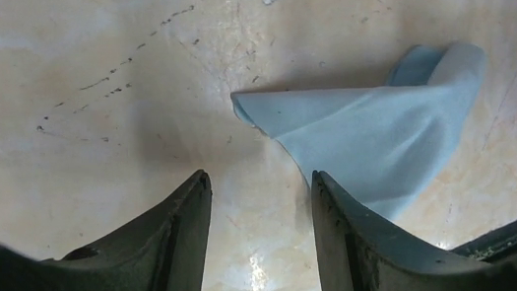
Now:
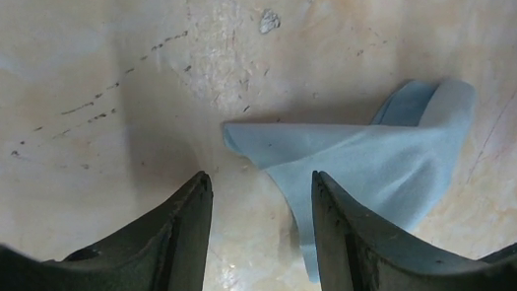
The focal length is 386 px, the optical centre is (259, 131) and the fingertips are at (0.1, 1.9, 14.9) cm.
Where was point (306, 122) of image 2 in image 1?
[314, 88]
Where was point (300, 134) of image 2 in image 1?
[309, 100]
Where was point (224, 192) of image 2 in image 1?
[237, 163]
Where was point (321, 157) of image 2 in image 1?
[330, 122]
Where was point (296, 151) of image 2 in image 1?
[306, 117]
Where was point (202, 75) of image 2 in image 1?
[210, 48]
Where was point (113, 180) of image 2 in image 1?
[132, 152]
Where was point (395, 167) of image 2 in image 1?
[404, 127]
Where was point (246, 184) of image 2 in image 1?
[259, 154]
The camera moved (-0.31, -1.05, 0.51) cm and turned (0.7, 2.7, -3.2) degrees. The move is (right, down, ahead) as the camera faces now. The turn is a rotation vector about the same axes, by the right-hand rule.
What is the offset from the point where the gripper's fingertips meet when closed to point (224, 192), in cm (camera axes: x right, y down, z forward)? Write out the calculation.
In image 1: (237, 163)
Lens distortion: small
Corrected for the turn = (237, 163) rotated by (-0.7, -2.7, 3.2) degrees = (217, 166)
Shift in y = 166 - 192 = -26 px
Pixels from centre = 166 - 131 = 35 px
Depth = (focal length × move down - pixels from centre × move ahead) / shift = (386 × (-1.05) - 35 × 0.51) / (-26) = (-405.3 - 17.85) / (-26) = -423.15 / (-26) = 16.3 cm
Right of the camera = (x - centre x) × depth / focal length = (224 - 259) × 16.3 / 386 = -1.5 cm
Down from the camera = (y - centre y) × depth / focal length = (192 - 131) × 16.3 / 386 = 2.6 cm
Offset = (right, down, depth) - fingertips = (-1.5, 2.6, 16.3) - (0.1, 1.9, 14.9) = (-1.6, 0.7, 1.4) cm
Between the fingers? maybe
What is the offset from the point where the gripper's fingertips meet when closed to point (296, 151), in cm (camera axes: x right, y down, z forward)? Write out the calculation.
In image 1: (306, 117)
Lens distortion: small
Corrected for the turn = (306, 117) rotated by (-0.7, -2.7, 3.2) degrees = (288, 124)
Shift in y = 124 - 151 = -27 px
Pixels from centre = 124 - 131 = -7 px
Depth = (focal length × move down - pixels from centre × move ahead) / shift = (386 × (-1.05) - (-7) × 0.51) / (-27) = (-405.3 - (-3.57)) / (-27) = -401.73 / (-27) = 14.9 cm
Right of the camera = (x - centre x) × depth / focal length = (296 - 259) × 14.9 / 386 = 1.4 cm
Down from the camera = (y - centre y) × depth / focal length = (151 - 131) × 14.9 / 386 = 0.8 cm
Offset = (right, down, depth) - fingertips = (1.4, 0.8, 14.9) - (0.1, 1.9, 14.9) = (1.3, -1.1, 0.0) cm
Between the fingers? maybe
